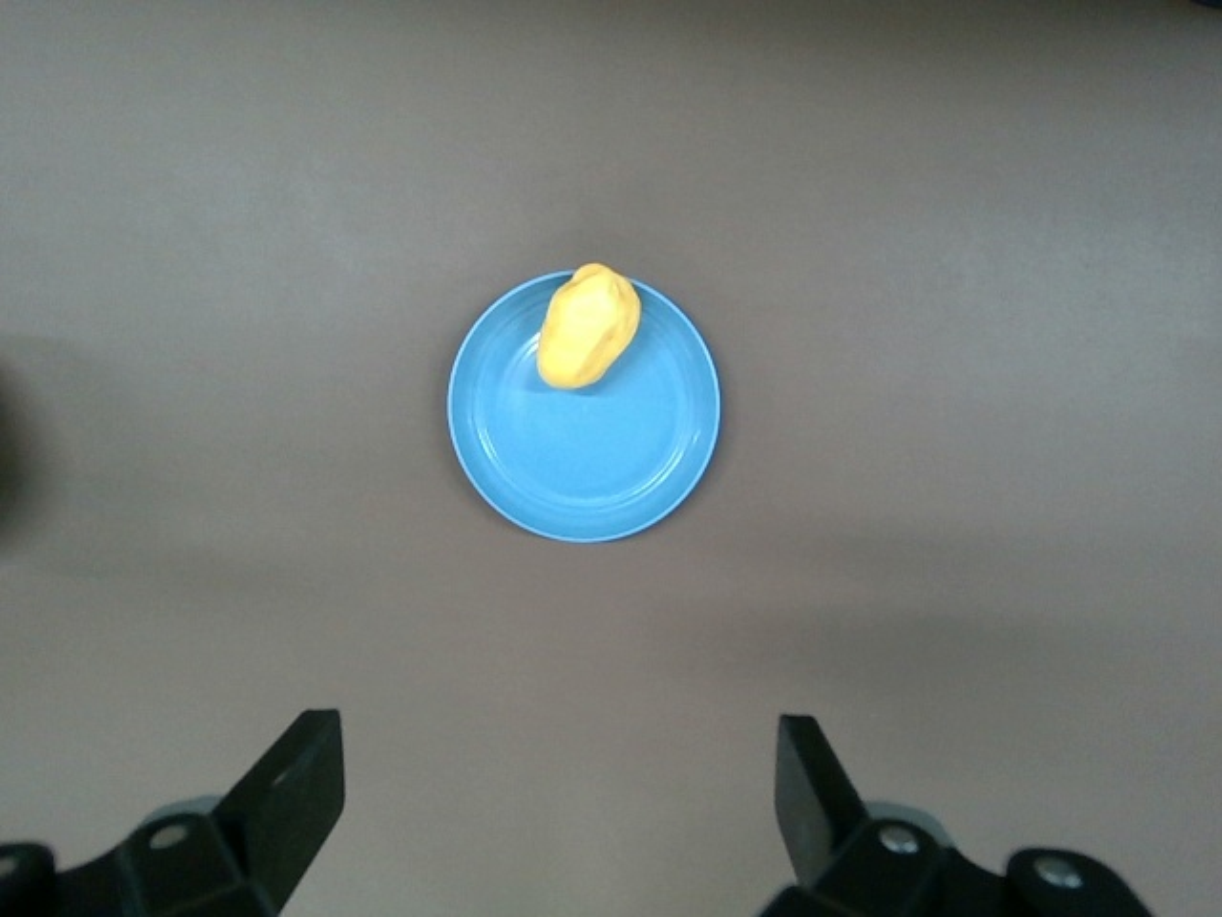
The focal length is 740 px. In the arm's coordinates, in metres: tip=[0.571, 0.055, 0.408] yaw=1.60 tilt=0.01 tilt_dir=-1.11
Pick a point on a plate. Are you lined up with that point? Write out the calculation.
Plate: at (585, 449)
Spot straight below the gripper: (600, 477)
Gap right in the image ≈ -0.010 m
Gap up in the image ≈ 0.021 m
Image right, in the arm's axes = (cos(yaw), sin(yaw)) = (cos(1.60), sin(1.60)) = (-0.029, 1.000)
Image up, in the arm's axes = (-sin(yaw), cos(yaw)) = (-1.000, -0.029)
Move = gap right × image right + gap up × image up = -0.010 × (-0.029, 1.000) + 0.021 × (-1.000, -0.029) = (-0.021, -0.011) m
Goal = tip + move = (0.571, 0.055) + (-0.021, -0.011) = (0.550, 0.044) m
Length of the move = √((-0.021)² + (-0.011)²) = 0.024 m
Lined up (within 0.02 m)? 0.024 ≥ 0.02, so no
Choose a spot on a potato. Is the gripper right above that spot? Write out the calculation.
Potato: at (585, 327)
Spot straight below the gripper: (600, 477)
Gap right in the image ≈ -0.007 m
Gap up in the image ≈ 0.109 m
Image right, in the arm's axes = (cos(yaw), sin(yaw)) = (cos(1.60), sin(1.60)) = (-0.029, 1.000)
Image up, in the arm's axes = (-sin(yaw), cos(yaw)) = (-1.000, -0.029)
Move = gap right × image right + gap up × image up = -0.007 × (-0.029, 1.000) + 0.109 × (-1.000, -0.029) = (-0.109, -0.010) m
Goal = tip + move = (0.571, 0.055) + (-0.109, -0.010) = (0.462, 0.045) m
Length of the move = √((-0.109)² + (-0.010)²) = 0.109 m
Lined up (within 0.02 m)? 0.109 ≥ 0.02, so no
